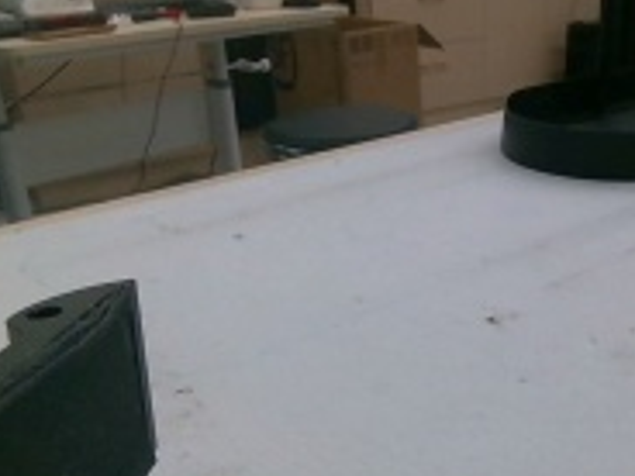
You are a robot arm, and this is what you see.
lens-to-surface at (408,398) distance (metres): 0.24
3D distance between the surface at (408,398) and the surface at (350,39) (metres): 2.18
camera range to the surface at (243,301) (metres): 0.32
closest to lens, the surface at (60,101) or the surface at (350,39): surface at (60,101)
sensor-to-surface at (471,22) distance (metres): 2.94
